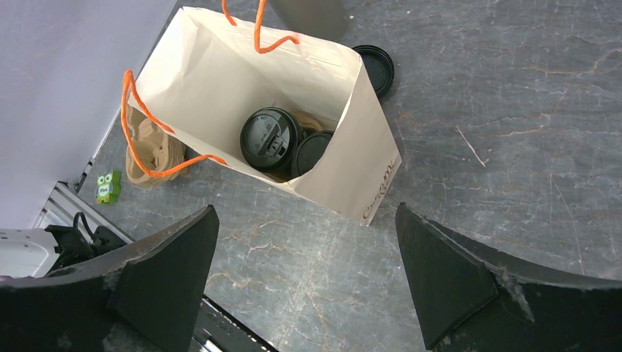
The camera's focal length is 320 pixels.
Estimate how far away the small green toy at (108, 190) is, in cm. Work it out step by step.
True size ≈ 6.7 cm
Endpoints: (108, 172), (108, 203)
Apparent size = 203 − 172 = 31 px
Depth = focal length × true size / apparent size = 320 × 6.7 / 31 = 69.2 cm
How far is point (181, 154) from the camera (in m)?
0.580
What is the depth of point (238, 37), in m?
0.327
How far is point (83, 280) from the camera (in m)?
0.064
